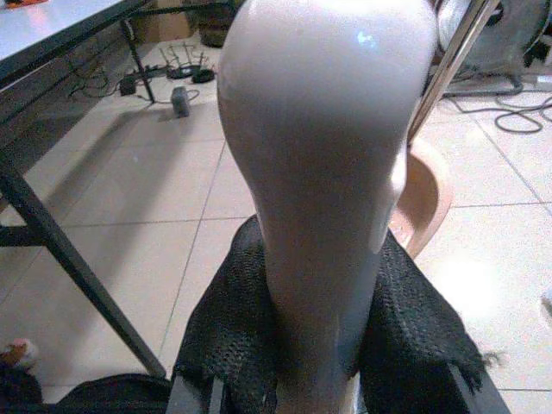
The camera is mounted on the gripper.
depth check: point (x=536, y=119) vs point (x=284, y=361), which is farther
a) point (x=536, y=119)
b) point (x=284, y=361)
a

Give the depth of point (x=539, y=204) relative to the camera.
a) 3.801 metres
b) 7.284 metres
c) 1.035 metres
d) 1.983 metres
c

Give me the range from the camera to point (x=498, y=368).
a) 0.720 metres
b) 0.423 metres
a

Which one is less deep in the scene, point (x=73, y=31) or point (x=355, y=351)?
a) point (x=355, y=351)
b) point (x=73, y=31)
a

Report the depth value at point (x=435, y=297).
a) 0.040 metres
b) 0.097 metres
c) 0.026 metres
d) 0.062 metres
d

